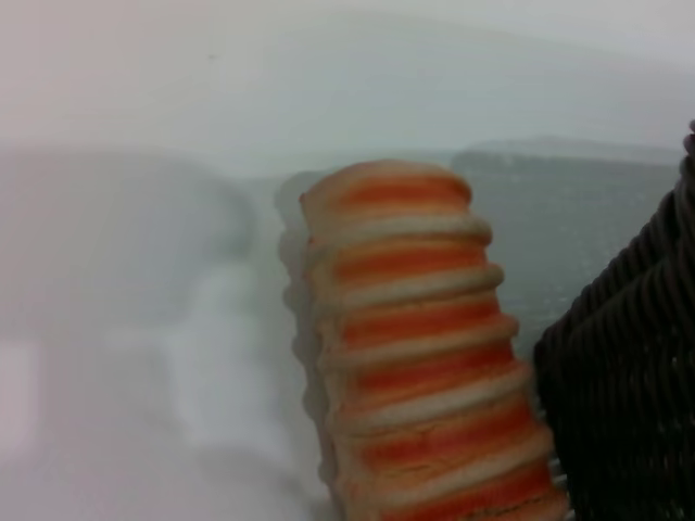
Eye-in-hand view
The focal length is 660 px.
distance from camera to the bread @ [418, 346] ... 167 mm
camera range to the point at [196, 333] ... 188 mm
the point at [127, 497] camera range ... 168 mm
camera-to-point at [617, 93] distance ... 303 mm
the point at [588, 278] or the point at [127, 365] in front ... the point at [127, 365]
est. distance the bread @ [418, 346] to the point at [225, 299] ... 61 mm
